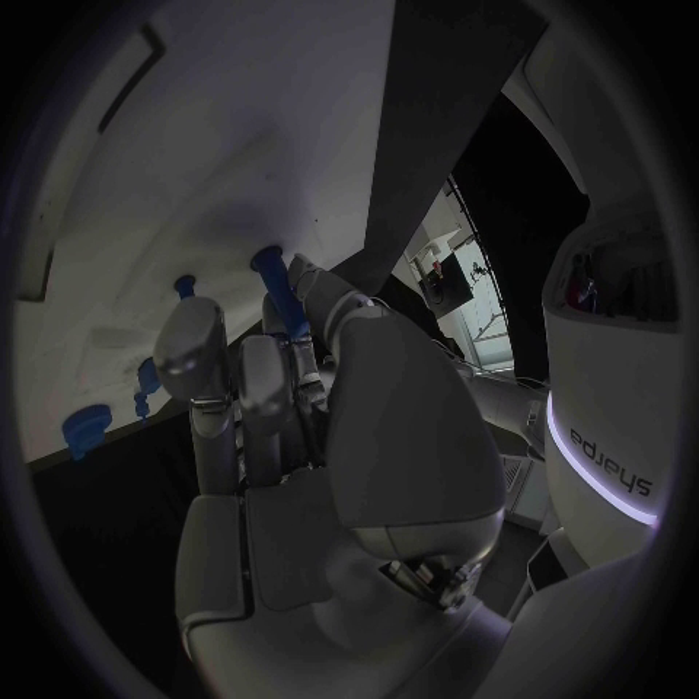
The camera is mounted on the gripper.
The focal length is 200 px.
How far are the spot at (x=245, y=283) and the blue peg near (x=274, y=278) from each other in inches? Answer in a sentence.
Between the spot at (x=245, y=283) and the blue peg near (x=274, y=278), the distance is 1.0 in.
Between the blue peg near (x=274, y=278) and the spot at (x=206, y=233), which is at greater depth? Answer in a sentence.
Of the blue peg near (x=274, y=278) and the spot at (x=206, y=233), the more remote from the camera is the blue peg near (x=274, y=278).
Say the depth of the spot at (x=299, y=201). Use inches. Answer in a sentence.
The camera's distance to the spot at (x=299, y=201) comes out to 3.4 in.
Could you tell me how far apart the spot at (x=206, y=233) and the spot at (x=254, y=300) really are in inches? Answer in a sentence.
The distance of the spot at (x=206, y=233) from the spot at (x=254, y=300) is about 3.4 in.
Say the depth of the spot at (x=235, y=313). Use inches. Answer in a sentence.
From the look of it, the spot at (x=235, y=313) is 5.7 in from the camera.
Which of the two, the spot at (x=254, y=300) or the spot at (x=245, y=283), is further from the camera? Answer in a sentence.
As for the spot at (x=254, y=300) and the spot at (x=245, y=283), the farther away is the spot at (x=254, y=300).
